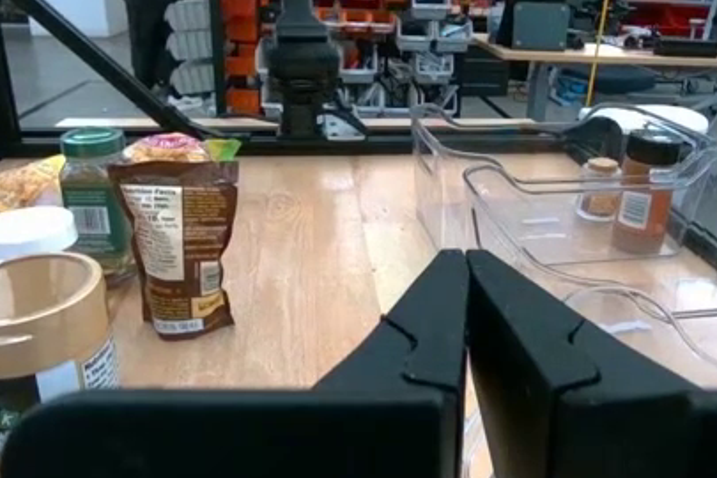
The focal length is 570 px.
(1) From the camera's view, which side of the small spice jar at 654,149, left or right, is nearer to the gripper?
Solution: left
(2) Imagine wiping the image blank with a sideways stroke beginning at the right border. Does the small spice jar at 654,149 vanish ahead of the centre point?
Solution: yes
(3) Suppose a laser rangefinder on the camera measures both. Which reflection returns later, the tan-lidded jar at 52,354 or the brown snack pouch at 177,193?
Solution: the brown snack pouch
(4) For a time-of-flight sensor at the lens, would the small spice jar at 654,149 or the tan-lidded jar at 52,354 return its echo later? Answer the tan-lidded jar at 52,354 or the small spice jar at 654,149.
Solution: the small spice jar
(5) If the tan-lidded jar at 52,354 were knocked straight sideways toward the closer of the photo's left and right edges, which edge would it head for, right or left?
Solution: left
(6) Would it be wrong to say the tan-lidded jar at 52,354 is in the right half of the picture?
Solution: yes
